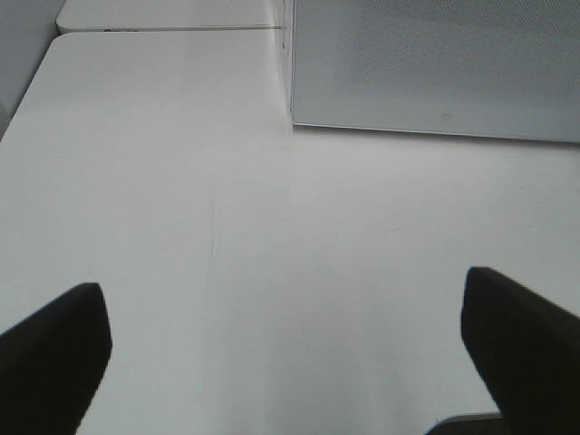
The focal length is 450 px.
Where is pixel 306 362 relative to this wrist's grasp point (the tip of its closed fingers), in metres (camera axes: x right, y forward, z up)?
(0.015, 0.249, -0.104)

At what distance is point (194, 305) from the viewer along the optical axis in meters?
0.403

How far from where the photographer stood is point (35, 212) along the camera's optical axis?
470 millimetres

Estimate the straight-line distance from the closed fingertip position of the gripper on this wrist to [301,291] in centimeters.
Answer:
29.7

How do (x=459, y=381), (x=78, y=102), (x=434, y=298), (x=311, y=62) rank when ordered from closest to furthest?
1. (x=459, y=381)
2. (x=434, y=298)
3. (x=311, y=62)
4. (x=78, y=102)

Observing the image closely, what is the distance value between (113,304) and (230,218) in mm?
137

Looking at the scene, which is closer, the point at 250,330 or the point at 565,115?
the point at 250,330

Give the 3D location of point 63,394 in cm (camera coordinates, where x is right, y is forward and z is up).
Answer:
(-4.9, 9.9, -4.3)

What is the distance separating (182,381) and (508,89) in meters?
0.447

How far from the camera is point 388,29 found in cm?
44.6

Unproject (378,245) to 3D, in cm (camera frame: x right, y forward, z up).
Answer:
(9.0, 44.5, -4.7)

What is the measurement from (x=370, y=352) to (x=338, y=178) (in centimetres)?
19.9

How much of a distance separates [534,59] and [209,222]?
1.246 feet

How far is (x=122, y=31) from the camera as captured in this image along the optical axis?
705 millimetres

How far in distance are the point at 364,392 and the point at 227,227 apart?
204 millimetres

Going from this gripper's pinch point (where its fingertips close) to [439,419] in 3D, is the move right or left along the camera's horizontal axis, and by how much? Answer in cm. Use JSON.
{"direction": "right", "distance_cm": 11.5}

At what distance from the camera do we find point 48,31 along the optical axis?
2.257ft

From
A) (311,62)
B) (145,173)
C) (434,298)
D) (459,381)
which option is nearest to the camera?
(459,381)

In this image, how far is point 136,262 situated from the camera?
43.2cm

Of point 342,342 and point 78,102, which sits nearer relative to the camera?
point 342,342

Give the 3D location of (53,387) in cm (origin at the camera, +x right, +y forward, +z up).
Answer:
(-4.9, 9.4, -4.0)

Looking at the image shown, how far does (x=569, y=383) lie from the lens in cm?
8.1

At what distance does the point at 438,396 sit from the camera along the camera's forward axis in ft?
1.158

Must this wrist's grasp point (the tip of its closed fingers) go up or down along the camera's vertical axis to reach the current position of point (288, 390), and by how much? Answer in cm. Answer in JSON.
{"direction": "down", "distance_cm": 12.0}

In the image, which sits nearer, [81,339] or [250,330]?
[81,339]

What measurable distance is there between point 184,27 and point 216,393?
1.854 feet

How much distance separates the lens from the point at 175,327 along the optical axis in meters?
0.389
